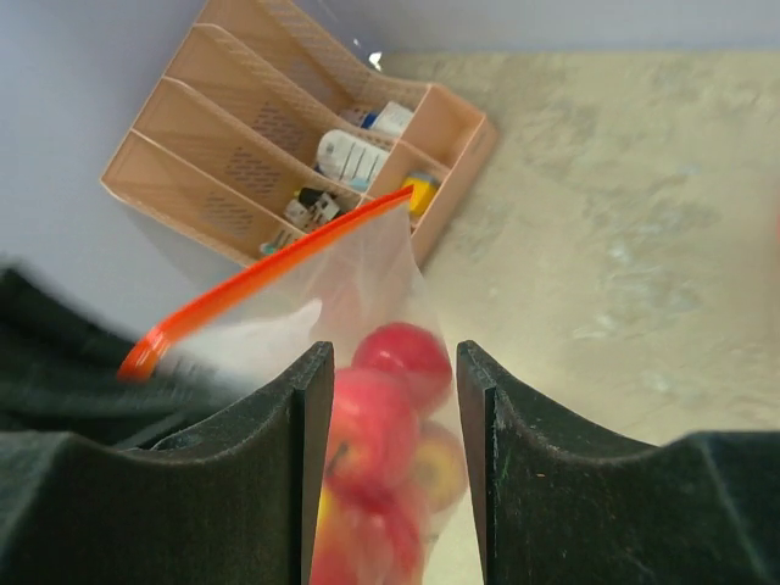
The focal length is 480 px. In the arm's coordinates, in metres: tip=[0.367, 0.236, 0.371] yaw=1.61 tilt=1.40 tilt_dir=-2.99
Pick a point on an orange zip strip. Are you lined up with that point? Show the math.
Orange zip strip: at (150, 352)
Where the gripper would land if it went straight down: (628, 472)
Error right in the image ≈ -0.121 m
Error up in the image ≈ 0.021 m
Image right, in the arm's axes = (cos(yaw), sin(yaw)) = (cos(1.61), sin(1.61)) = (-0.039, 0.999)
Image up, in the arm's axes = (-sin(yaw), cos(yaw)) = (-0.999, -0.039)
Move = error right × image right + error up × image up = -0.121 × (-0.039, 0.999) + 0.021 × (-0.999, -0.039) = (-0.016, -0.122) m
Target = tip + move = (0.367, 0.236) + (-0.016, -0.122) = (0.351, 0.114) m
Distance to move = √((-0.016)² + (-0.122)²) = 0.123 m
Lined up (within 0.02 m)? 0.123 ≥ 0.02, so no
